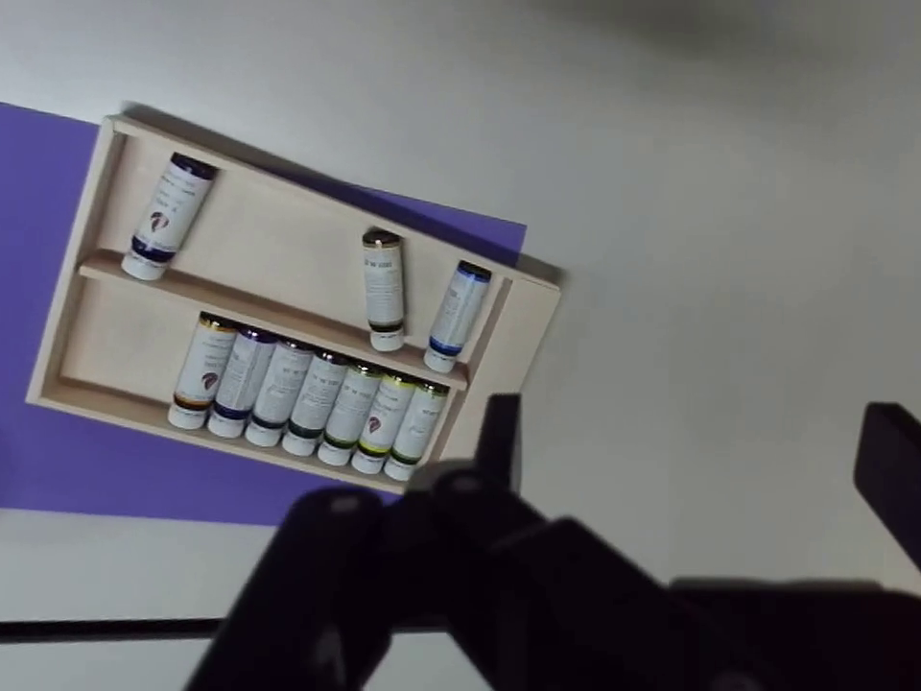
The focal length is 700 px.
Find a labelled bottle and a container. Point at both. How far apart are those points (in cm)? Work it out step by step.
Labelled bottle: at (188, 176), depth ≈ 40.5 cm
Container: at (469, 281), depth ≈ 47.3 cm
Offset in the image plane ≈ 16.2 cm
Depth offset = 47.3 - 40.5 = 6.8 cm
Distance = √(offset in the image plane² + depth offset²) = √(16.2² + 6.8²) = 17.6 cm
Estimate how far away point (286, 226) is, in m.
0.449
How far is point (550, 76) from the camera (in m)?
0.472
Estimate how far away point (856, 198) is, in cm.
57.4
